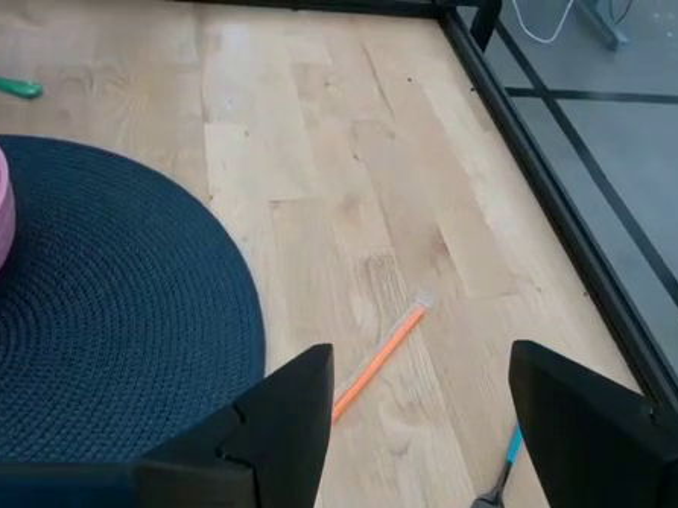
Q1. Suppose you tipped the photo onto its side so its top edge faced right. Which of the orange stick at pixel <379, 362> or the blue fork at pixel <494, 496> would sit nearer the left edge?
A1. The blue fork

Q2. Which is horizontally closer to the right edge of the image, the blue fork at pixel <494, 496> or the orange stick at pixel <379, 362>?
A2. The blue fork

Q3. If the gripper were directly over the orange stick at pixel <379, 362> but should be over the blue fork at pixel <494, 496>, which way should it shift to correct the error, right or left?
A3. Right

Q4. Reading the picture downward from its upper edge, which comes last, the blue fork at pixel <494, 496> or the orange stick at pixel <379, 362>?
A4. The blue fork

